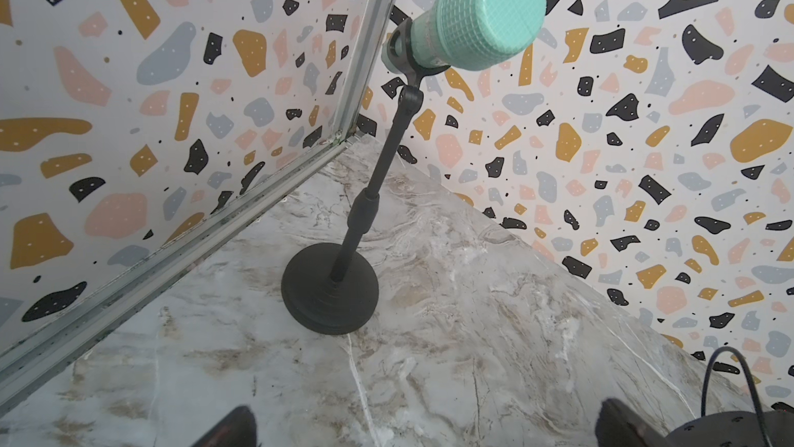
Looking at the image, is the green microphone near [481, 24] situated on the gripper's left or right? Right
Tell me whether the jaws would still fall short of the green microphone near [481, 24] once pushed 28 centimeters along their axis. No
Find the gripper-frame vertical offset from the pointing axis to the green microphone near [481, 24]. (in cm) 9.5 centimeters up
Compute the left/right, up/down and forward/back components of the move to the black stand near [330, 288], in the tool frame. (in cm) 10.6 centimeters left, 14.9 centimeters down, 26.9 centimeters forward
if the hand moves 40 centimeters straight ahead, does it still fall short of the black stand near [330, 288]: No
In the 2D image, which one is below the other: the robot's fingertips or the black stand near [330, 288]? The robot's fingertips
